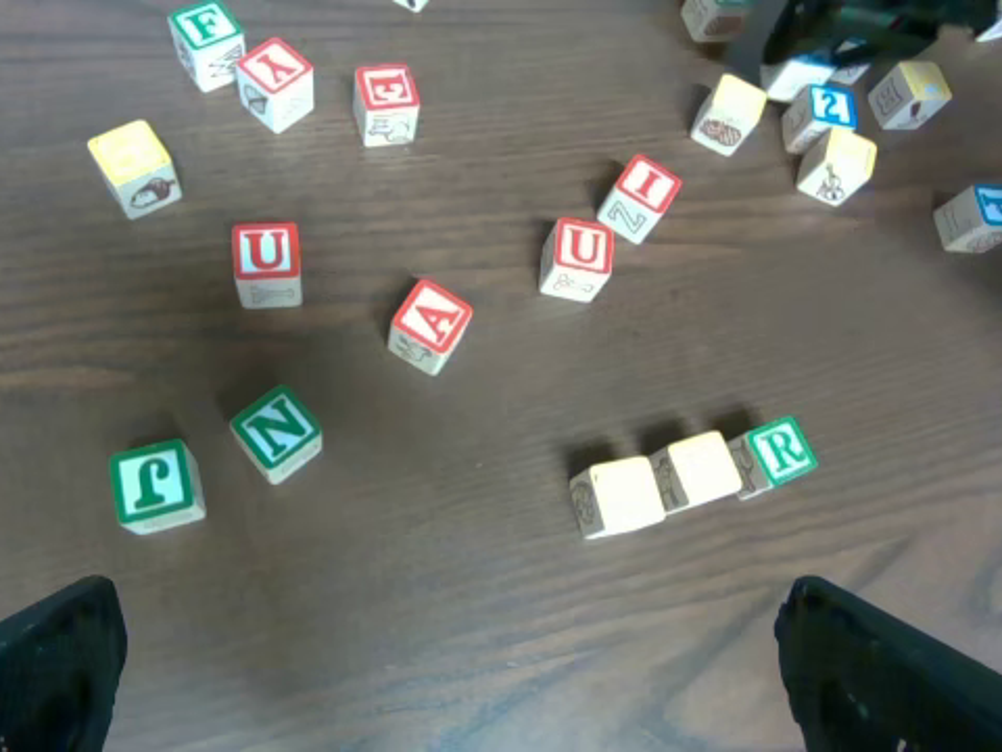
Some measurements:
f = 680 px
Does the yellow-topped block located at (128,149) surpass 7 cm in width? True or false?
false
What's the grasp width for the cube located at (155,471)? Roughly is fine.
3 cm
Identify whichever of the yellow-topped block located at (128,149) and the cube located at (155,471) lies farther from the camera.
the yellow-topped block
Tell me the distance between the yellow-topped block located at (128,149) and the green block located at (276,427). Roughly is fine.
16 cm
